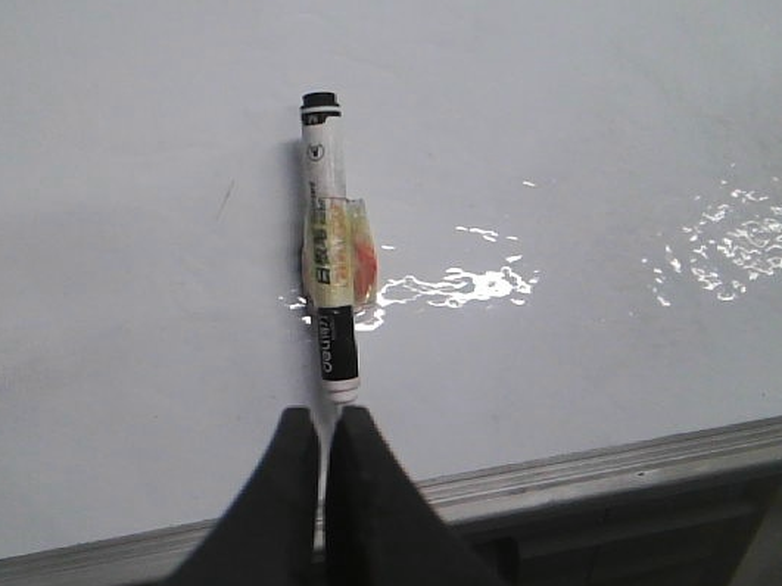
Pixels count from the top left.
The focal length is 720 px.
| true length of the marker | 11.6cm |
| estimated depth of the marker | 26.4cm |
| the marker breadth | 1.5cm |
